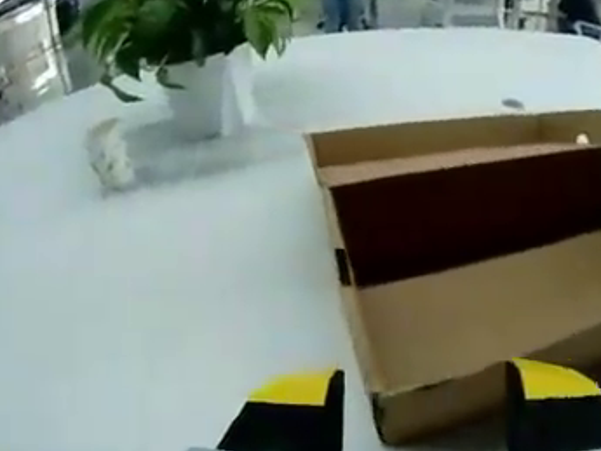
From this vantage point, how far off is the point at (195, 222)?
15.9 in

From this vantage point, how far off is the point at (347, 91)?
23.8 in

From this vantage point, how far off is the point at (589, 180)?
10.2 in

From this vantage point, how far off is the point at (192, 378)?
10.4 in

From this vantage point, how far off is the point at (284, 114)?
22.5 in

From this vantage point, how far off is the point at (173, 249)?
14.8 in

